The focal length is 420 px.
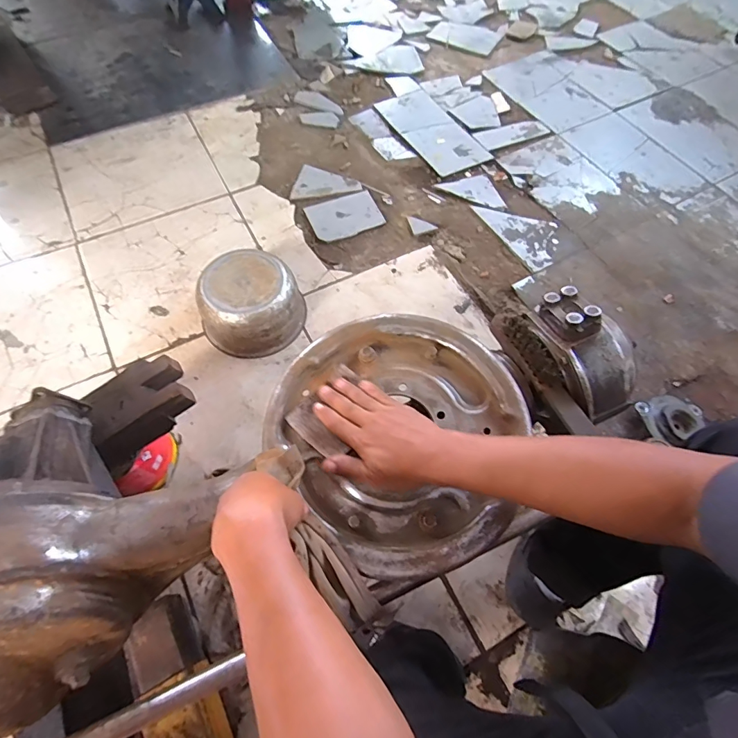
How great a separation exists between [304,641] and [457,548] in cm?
19.7

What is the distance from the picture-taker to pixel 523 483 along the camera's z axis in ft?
1.236

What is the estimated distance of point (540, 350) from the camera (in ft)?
1.702

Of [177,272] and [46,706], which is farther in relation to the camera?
[177,272]

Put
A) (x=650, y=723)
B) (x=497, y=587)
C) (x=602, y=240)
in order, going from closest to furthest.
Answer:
(x=650, y=723) → (x=497, y=587) → (x=602, y=240)

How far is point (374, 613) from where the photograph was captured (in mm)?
417

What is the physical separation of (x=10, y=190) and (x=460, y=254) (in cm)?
120.1

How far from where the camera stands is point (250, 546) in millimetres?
307

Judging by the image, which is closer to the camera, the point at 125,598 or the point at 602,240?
the point at 125,598

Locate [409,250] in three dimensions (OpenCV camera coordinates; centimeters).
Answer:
(10.5, -30.5, 107.9)

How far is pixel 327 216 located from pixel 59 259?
0.665 m

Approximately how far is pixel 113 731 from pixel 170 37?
6.103ft

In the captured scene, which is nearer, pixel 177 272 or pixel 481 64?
pixel 177 272

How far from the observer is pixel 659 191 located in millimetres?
1191

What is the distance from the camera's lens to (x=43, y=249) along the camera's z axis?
1.028m

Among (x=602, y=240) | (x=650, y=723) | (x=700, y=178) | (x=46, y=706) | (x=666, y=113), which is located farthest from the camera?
(x=666, y=113)

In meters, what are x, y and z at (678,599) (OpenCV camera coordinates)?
(0.330, 0.246, 0.446)

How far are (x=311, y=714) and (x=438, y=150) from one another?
133.8 cm

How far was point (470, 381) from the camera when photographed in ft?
1.672

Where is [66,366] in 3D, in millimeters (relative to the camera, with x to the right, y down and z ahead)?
(-648, -5, 897)

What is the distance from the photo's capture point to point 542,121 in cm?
132.4

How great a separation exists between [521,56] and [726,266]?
102.2 centimetres

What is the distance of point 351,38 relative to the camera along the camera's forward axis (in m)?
1.482
